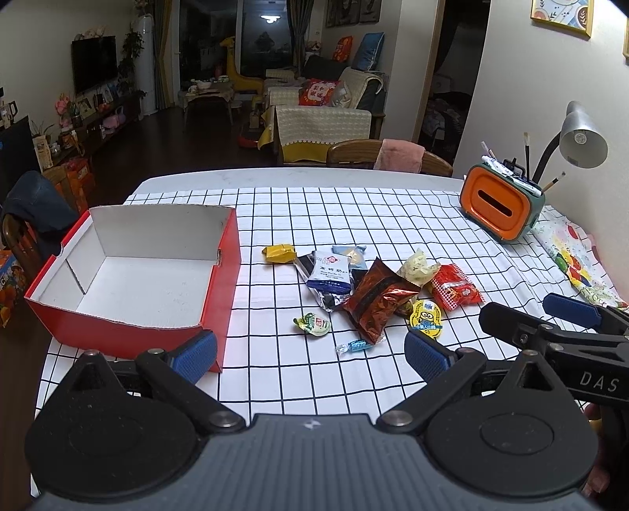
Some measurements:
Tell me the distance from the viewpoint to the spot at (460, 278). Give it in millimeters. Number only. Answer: 463
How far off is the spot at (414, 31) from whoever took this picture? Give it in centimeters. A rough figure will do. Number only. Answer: 159
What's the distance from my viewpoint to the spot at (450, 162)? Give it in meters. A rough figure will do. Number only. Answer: 2.92
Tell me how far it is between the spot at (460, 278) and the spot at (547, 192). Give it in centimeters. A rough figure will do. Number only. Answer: 74
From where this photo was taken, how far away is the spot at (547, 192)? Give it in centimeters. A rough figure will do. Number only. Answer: 80
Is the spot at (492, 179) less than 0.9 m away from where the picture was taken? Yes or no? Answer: Yes.
